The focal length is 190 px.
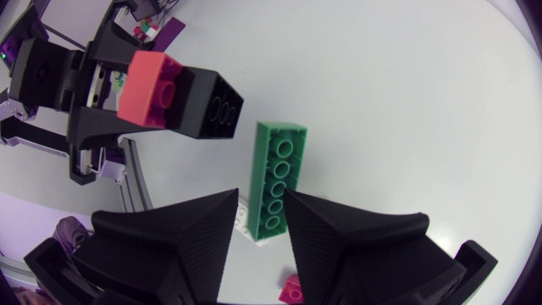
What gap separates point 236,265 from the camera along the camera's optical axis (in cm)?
22.1

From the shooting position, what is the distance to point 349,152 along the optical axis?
0.197 meters

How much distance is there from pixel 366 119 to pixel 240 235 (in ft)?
0.693

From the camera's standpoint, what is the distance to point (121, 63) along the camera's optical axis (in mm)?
94

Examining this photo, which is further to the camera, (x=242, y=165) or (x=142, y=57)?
(x=242, y=165)

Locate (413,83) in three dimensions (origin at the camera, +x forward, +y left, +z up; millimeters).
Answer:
(174, -182, 72)

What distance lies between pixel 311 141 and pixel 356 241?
0.618 feet

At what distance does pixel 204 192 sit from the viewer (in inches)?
10.96

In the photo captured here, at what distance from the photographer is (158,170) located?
1.154 feet

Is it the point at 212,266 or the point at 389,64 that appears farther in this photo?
the point at 389,64

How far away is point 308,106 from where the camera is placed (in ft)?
0.771

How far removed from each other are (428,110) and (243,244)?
0.282 m

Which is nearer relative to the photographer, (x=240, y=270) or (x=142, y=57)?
(x=142, y=57)

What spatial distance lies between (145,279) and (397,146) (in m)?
0.224

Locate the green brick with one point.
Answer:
(279, 165)

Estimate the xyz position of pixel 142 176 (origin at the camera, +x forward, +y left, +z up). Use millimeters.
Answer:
(378, 280, -78)

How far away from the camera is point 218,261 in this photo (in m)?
0.072

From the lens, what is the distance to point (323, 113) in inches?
8.82
